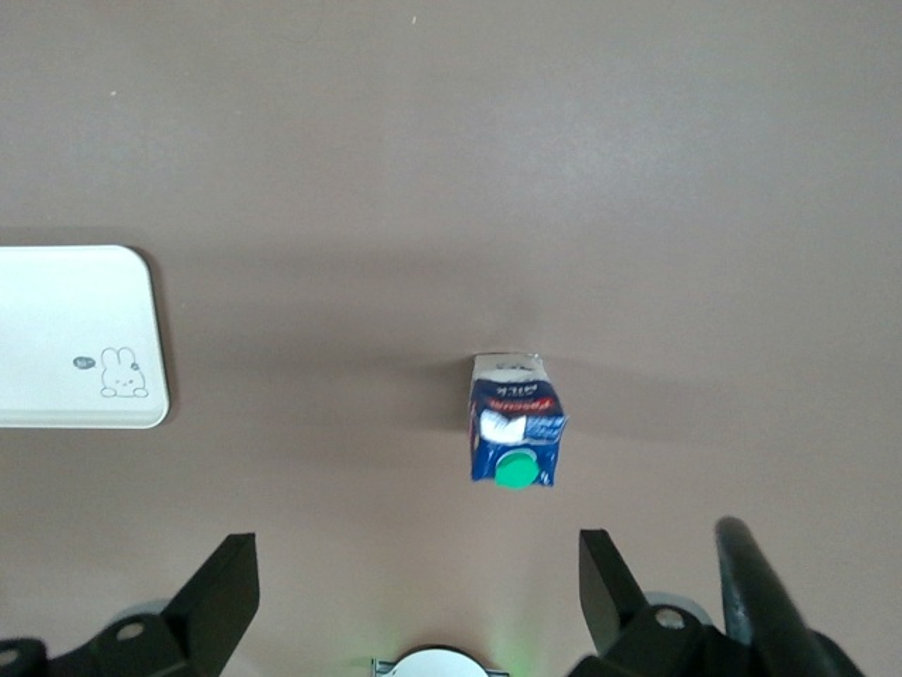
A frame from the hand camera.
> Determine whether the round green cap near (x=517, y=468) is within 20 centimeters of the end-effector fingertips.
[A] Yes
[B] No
[B] No
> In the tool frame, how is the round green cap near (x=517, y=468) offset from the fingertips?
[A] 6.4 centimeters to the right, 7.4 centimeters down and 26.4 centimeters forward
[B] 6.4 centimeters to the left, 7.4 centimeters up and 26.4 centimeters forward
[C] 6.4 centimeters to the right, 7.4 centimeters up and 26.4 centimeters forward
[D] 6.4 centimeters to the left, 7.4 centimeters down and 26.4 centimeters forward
[A] 6.4 centimeters to the right, 7.4 centimeters down and 26.4 centimeters forward
